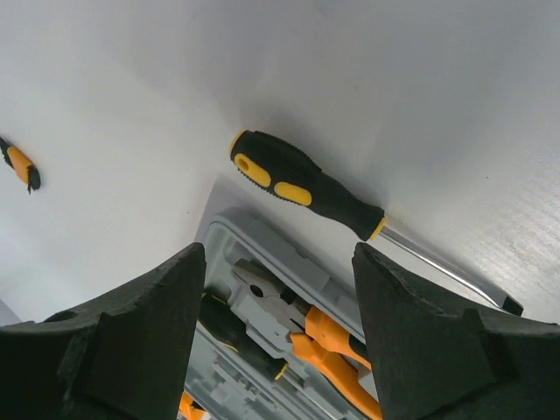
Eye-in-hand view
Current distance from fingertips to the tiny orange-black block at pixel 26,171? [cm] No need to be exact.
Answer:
Around 33 cm
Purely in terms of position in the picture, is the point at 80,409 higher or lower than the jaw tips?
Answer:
Lower
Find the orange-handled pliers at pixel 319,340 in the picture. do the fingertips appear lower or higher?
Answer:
Higher
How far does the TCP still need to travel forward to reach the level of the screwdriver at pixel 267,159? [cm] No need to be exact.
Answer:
Around 4 cm
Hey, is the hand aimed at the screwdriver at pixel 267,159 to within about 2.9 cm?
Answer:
Yes
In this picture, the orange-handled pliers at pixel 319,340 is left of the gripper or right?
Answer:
Right
